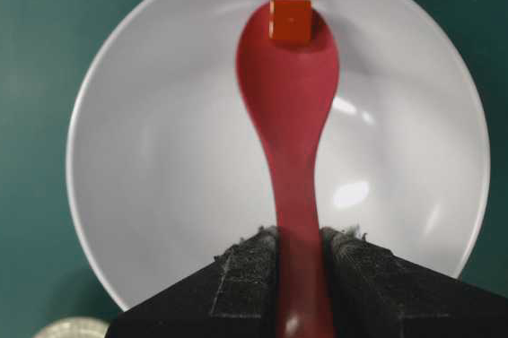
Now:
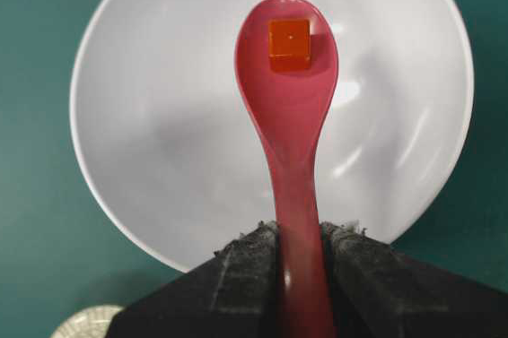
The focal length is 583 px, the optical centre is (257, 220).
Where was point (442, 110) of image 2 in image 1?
[447, 223]
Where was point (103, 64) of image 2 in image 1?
[104, 100]
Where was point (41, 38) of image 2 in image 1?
out of view
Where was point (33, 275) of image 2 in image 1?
[15, 255]
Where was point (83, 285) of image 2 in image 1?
[65, 274]
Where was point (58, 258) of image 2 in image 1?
[41, 243]
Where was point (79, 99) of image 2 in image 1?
[76, 146]
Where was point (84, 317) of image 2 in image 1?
[67, 327]
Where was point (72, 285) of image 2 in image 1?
[54, 272]
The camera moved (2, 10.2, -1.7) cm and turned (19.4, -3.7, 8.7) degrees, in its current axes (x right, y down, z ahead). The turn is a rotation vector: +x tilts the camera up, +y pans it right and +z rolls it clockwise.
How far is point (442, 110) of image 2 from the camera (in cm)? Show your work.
Same point in image 1: (447, 223)
Lens distortion: small
With the camera's turn undone = (447, 223) rotated by (-19.4, 3.7, -8.7) degrees = (515, 395)
Disparity in y = 395 − 110 = 285 px
Pixels from centre = 395 − 220 = 175 px
Depth = (focal length × move down − pixels from centre × move ahead) / disparity = (583 × 10.2 − 175 × (-1.7)) / 285 = (5946.6 − (-297.5)) / 285 = 6244.1 / 285 = 21.9 cm
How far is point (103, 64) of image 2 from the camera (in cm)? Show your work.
Same point in image 1: (104, 100)
Lens distortion: small
With the camera's turn undone = (104, 100) rotated by (-19.4, 3.7, -8.7) degrees = (143, 320)
Disparity in y = 320 − 64 = 256 px
Pixels from centre = 320 − 220 = 100 px
Depth = (focal length × move down − pixels from centre × move ahead) / disparity = (583 × 10.2 − 100 × (-1.7)) / 256 = (5946.6 − (-170)) / 256 = 6116.6 / 256 = 23.9 cm
